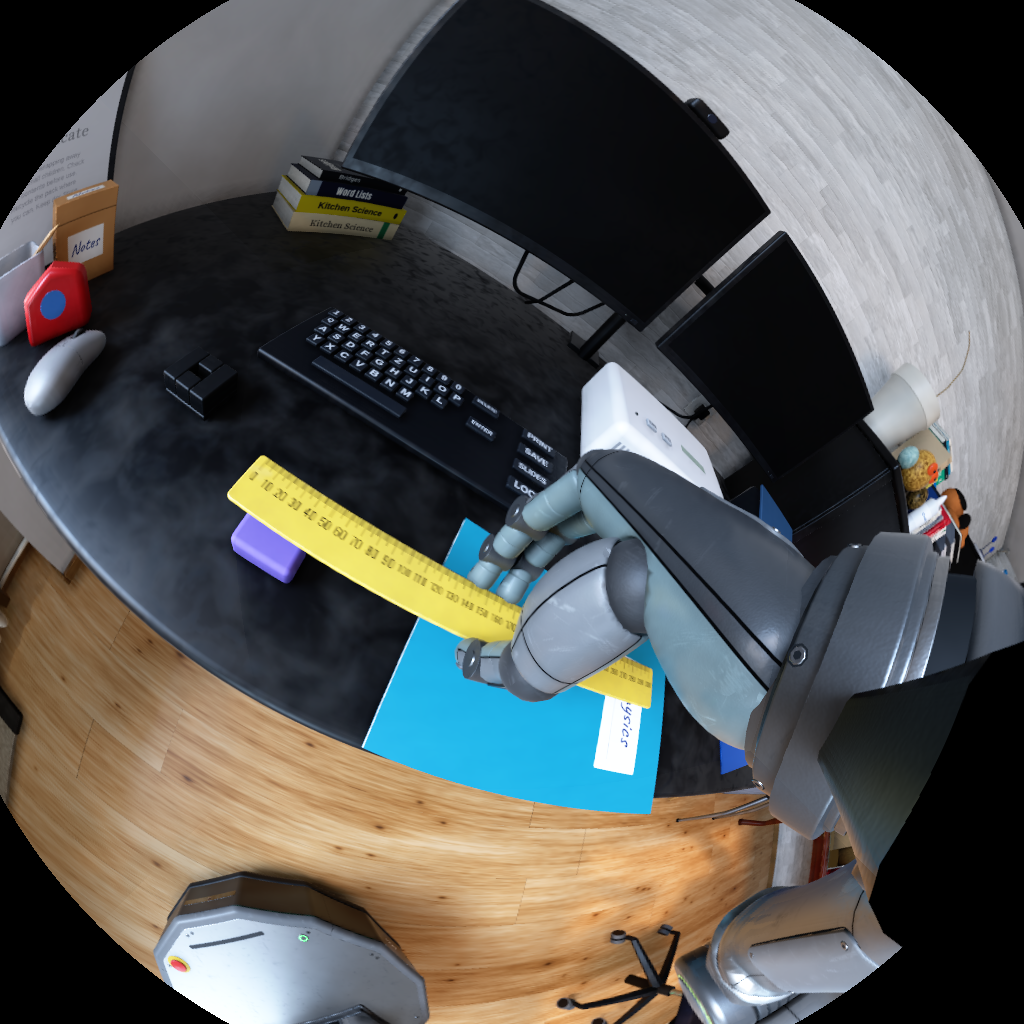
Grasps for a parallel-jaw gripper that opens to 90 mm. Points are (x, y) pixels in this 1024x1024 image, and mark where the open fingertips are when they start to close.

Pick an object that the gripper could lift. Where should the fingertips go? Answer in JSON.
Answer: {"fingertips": [[180, 426], [238, 370]]}

